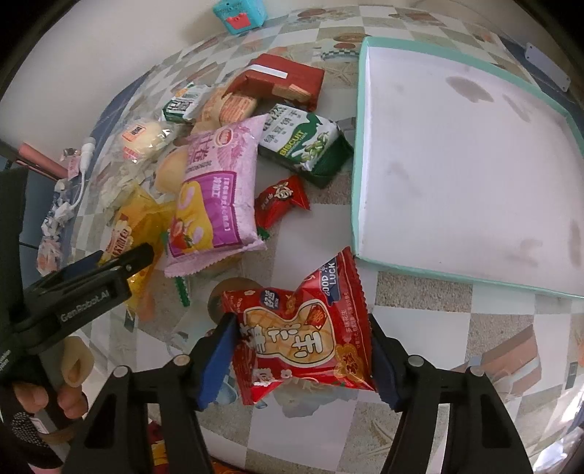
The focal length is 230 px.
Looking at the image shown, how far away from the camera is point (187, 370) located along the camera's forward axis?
2.65 inches

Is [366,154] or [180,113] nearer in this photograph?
[366,154]

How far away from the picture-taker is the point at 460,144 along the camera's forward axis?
123 mm

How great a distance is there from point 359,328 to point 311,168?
0.308ft

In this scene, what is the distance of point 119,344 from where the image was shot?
0.580 feet

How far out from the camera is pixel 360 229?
0.134m

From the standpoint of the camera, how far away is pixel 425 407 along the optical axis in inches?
1.90

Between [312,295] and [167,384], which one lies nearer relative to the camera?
[167,384]

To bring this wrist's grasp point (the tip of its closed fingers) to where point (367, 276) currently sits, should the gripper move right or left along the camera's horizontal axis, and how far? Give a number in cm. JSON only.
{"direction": "right", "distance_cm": 4.1}

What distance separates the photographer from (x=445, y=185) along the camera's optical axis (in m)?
0.123

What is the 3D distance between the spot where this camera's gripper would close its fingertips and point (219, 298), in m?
0.062

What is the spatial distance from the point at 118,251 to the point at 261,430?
0.175 metres

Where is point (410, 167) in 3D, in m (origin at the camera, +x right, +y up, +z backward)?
(0.079, 0.062, -0.132)

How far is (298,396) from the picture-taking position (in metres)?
0.124

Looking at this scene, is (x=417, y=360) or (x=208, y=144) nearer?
(x=417, y=360)

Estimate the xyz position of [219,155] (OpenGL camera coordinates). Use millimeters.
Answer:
(-42, 56, -109)

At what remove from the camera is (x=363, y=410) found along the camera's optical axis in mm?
111

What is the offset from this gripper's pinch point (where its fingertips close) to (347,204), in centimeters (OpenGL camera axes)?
(3.3, 7.1, -1.3)

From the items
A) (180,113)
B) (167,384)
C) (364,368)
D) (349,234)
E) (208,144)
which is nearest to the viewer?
(167,384)

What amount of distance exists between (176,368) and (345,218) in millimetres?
124

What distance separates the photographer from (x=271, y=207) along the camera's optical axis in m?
0.141

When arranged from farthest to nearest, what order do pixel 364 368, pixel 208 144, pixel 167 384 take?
pixel 208 144, pixel 364 368, pixel 167 384

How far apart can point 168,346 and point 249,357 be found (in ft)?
0.350

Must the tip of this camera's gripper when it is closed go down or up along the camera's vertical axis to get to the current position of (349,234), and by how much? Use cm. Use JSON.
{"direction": "up", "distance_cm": 5.1}

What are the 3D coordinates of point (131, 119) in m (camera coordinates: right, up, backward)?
(-0.313, 0.262, -0.281)

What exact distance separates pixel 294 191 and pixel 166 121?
21.2 centimetres
